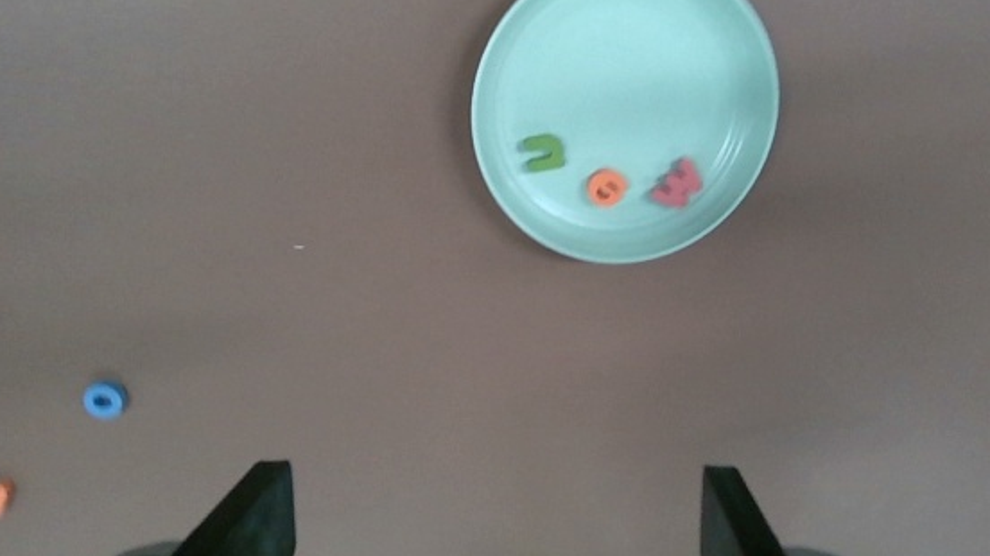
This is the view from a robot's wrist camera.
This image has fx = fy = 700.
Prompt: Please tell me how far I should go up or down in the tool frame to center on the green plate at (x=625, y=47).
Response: 142 millimeters up.

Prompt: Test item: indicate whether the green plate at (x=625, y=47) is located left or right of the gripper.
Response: Right.

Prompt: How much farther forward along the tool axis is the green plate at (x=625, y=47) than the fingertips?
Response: I'd say 300 millimeters.

